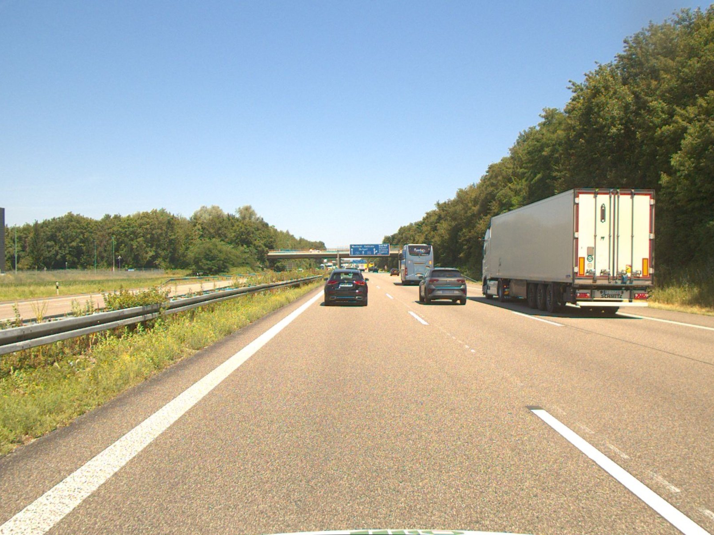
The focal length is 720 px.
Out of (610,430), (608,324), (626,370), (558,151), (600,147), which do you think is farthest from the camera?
(558,151)

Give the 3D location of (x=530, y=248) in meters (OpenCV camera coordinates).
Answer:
(6.92, -0.72, 28.54)

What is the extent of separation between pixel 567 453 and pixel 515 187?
2866 inches

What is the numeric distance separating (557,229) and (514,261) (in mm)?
6586

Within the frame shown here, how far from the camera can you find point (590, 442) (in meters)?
6.44

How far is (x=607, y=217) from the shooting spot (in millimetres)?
21986

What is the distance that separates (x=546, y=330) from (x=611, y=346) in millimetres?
3589

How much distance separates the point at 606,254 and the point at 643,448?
54.9 ft

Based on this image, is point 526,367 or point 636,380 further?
point 526,367

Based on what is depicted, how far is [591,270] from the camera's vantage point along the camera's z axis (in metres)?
22.0

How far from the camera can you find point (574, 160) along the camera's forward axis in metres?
55.9

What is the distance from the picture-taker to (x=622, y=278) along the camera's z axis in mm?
22027

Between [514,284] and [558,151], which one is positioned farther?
[558,151]

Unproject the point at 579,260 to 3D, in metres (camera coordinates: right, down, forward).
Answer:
(6.98, -0.22, 22.40)

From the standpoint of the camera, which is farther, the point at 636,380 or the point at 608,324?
the point at 608,324

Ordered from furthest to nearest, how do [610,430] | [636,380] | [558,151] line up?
[558,151] → [636,380] → [610,430]

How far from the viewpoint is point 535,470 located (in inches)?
218

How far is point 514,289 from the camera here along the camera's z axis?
32517mm

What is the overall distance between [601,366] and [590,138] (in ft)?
132

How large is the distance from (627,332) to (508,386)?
9.24 meters

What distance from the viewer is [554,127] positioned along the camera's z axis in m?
64.0

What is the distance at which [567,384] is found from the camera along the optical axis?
9666 mm

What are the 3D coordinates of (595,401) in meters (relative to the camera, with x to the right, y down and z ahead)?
(2.79, 1.49, 8.36)
